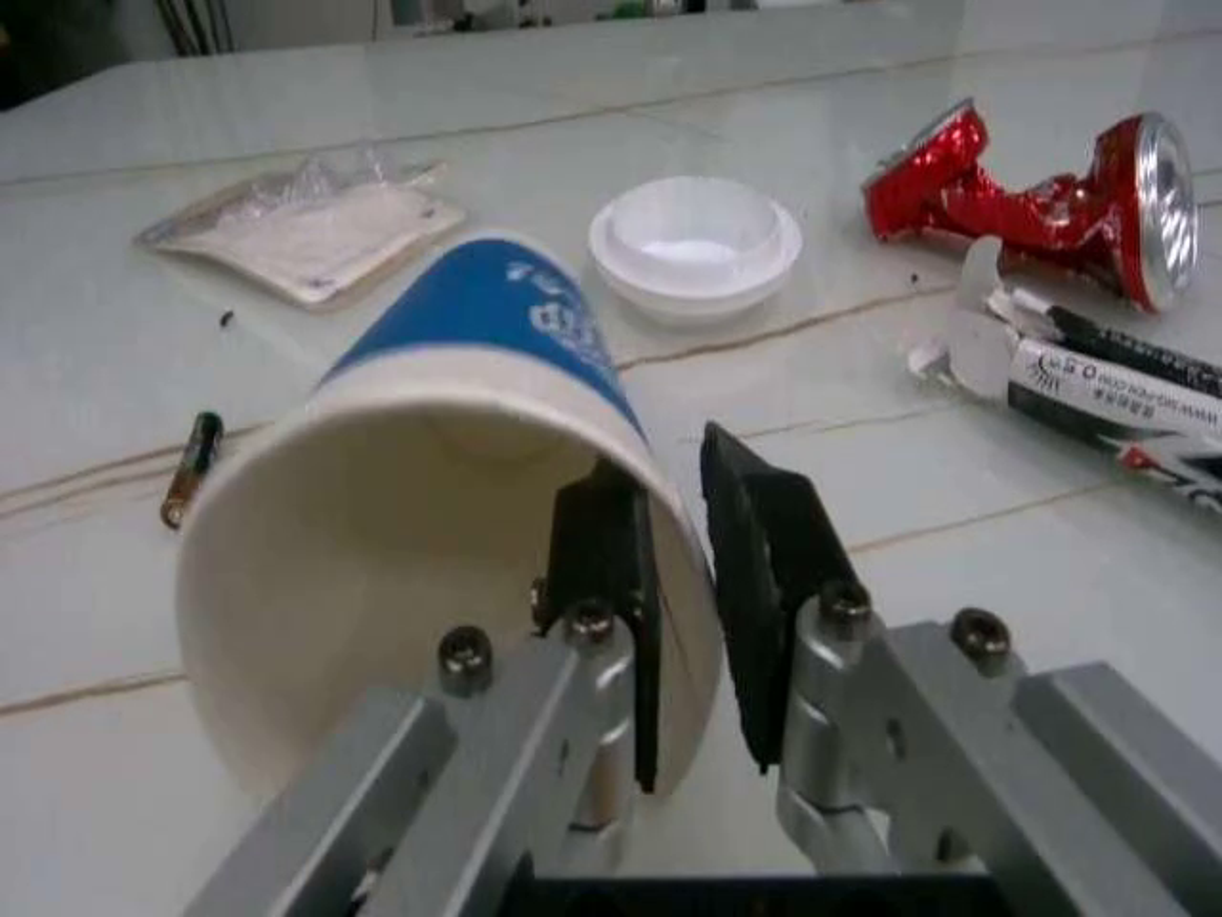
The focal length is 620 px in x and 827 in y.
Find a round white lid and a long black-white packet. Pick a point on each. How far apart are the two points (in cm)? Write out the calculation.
Round white lid: at (694, 239), depth ≈ 29.1 cm
Long black-white packet: at (1127, 383), depth ≈ 16.7 cm
Gap across the image ≈ 11.8 cm
Depth gap = 29.1 − 16.7 = 12.4 cm
Distance = √(gap across the image² + depth gap²) = √(11.8² + 12.4²) = 17.1 cm
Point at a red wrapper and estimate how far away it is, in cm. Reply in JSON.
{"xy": [1033, 216], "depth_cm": 23.7}
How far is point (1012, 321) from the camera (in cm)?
19.4
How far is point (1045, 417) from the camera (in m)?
0.185
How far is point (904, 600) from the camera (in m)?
0.154
